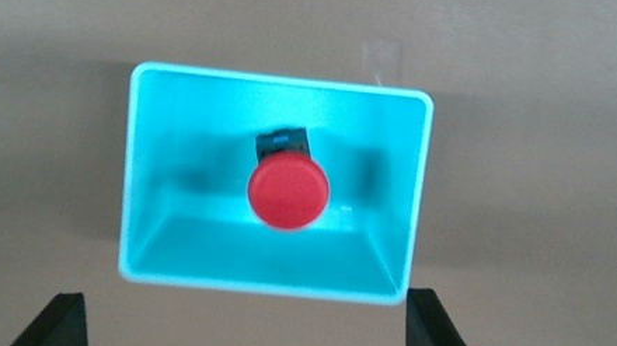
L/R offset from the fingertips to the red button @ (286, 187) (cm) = right 1.2
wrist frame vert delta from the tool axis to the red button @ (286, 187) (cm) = up 1.3
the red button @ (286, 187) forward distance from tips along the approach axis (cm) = 9.0
